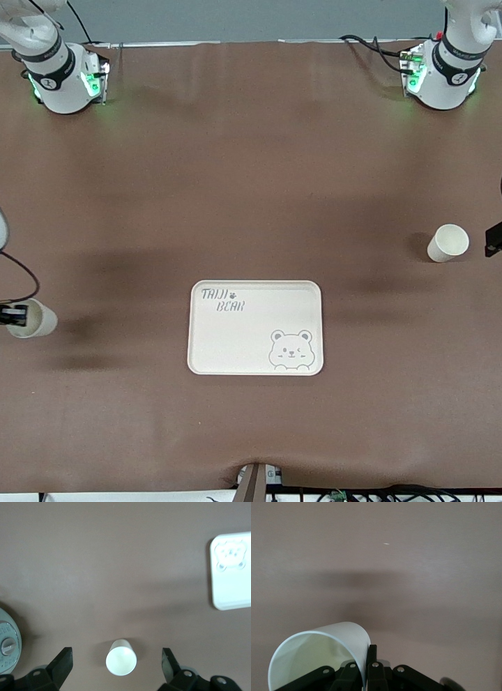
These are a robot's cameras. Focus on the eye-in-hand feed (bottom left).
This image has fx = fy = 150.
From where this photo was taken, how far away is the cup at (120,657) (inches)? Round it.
15

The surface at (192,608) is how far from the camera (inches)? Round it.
18

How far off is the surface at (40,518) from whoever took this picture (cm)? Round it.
41

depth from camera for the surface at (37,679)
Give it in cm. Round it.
10

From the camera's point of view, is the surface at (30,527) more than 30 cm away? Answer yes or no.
yes

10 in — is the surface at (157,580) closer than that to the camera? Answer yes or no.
no

